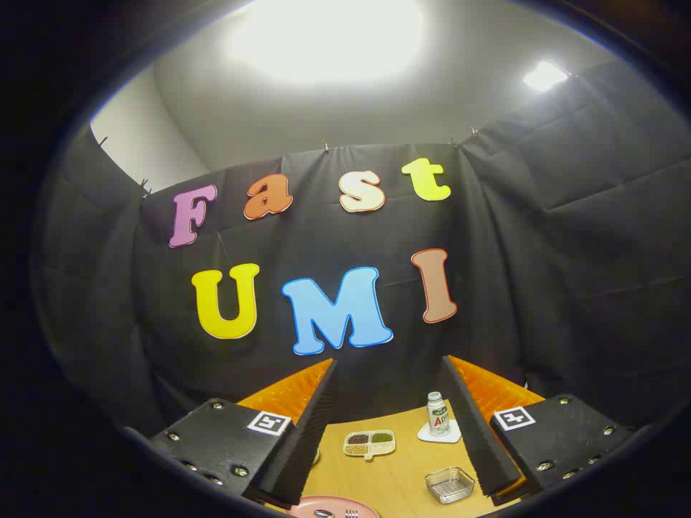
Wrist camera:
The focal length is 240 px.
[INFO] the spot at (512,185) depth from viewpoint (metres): 0.644
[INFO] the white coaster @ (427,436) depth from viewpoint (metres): 0.448
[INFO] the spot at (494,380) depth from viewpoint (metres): 0.088
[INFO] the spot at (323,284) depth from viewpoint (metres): 0.752
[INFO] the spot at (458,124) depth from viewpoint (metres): 0.905
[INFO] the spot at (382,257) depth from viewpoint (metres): 0.775
